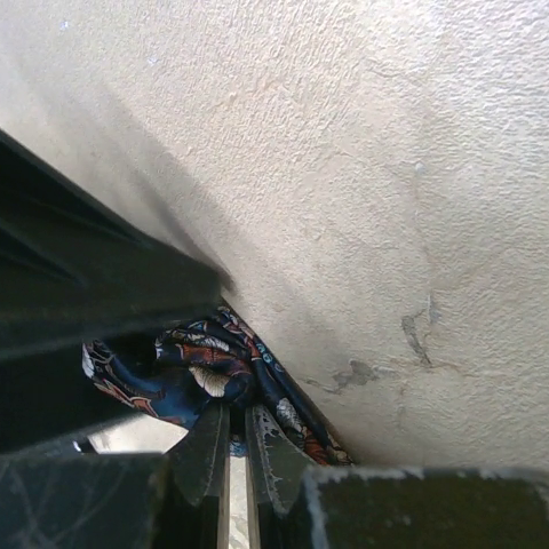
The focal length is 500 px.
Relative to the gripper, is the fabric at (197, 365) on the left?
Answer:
Yes.
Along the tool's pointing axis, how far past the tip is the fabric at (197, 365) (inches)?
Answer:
I'd say 0.6 in.
